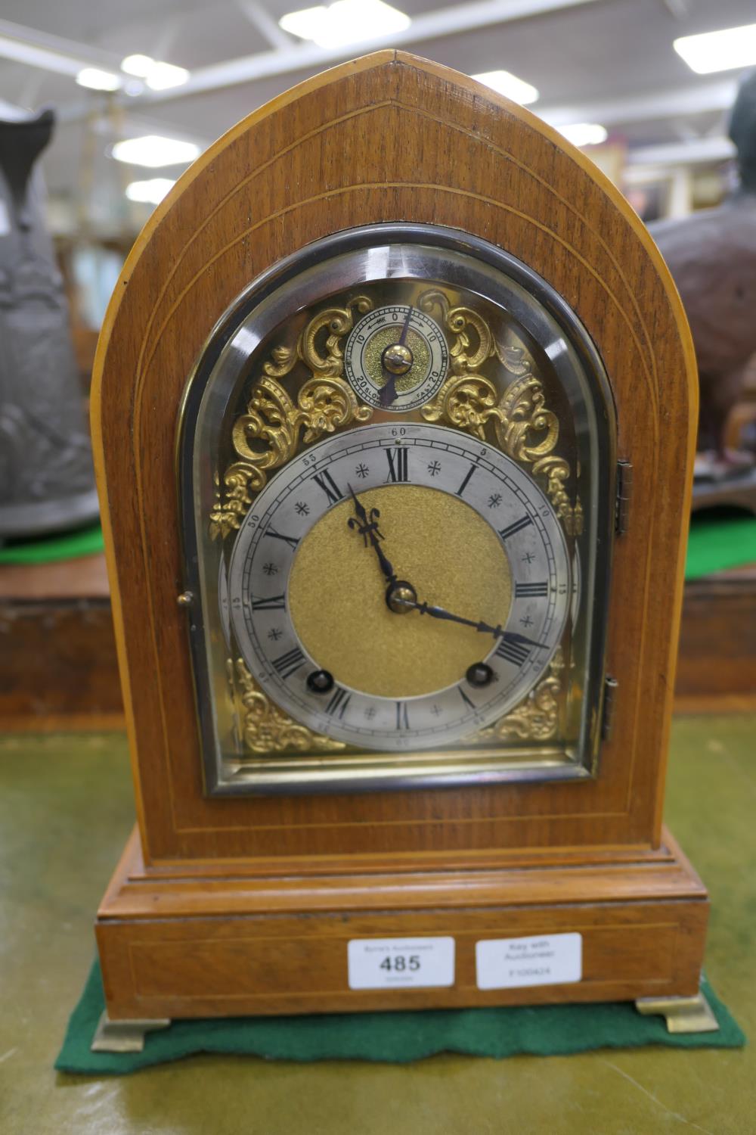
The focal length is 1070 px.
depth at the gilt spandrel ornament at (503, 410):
41cm
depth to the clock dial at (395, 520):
42cm
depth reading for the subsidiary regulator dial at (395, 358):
39cm
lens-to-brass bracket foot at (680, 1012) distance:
45cm
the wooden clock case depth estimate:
45cm
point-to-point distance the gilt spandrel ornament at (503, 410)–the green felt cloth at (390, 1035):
26cm
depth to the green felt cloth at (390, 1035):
45cm
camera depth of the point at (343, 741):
44cm
